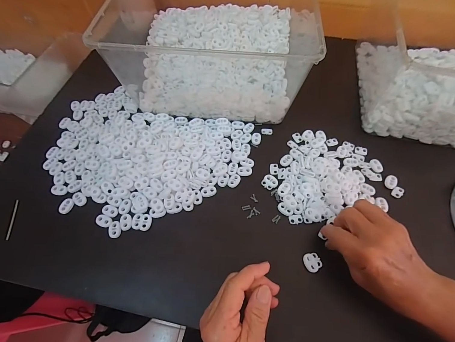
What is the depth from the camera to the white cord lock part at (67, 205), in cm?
32.9
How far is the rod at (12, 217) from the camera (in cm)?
32.8
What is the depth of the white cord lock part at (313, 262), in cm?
29.8
